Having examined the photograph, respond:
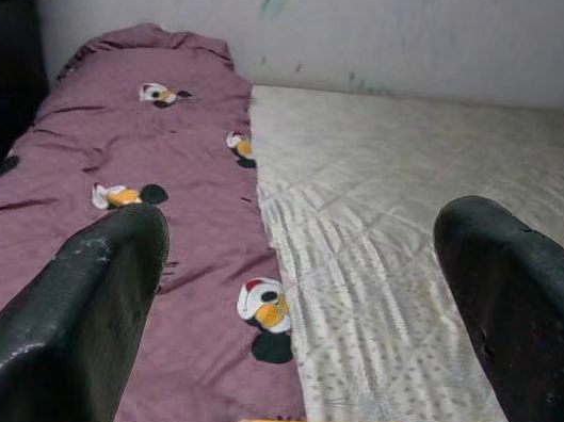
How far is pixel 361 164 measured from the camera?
974 mm

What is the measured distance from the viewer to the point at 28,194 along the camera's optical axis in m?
0.691

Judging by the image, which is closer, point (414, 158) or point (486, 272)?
point (486, 272)

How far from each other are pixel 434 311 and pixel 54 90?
96.5 centimetres

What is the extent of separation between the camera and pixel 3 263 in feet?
1.848

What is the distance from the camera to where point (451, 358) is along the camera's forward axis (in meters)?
0.551

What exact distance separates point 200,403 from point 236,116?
0.747 metres

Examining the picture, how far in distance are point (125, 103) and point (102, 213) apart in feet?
1.338

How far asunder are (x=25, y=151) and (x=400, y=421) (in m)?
0.769

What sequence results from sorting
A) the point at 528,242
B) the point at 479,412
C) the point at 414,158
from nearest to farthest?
the point at 528,242 → the point at 479,412 → the point at 414,158

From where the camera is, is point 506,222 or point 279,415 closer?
point 506,222

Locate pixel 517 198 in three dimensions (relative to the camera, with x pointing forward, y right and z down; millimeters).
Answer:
(943, 508, -27)

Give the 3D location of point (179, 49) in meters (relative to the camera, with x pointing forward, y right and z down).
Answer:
(1.195, -0.286, -0.450)

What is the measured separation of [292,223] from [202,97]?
19.70 inches

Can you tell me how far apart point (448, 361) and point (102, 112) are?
827 mm

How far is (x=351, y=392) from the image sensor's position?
19.40 inches

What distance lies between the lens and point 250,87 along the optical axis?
117.8cm

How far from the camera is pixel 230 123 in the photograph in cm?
99.5

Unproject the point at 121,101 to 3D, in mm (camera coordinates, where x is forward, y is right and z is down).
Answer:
(988, -371, -251)

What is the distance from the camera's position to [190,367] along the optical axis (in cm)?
46.7

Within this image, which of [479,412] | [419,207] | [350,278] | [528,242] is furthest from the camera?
[419,207]

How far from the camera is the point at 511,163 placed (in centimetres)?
109.9

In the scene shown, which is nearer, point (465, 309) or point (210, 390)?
point (465, 309)
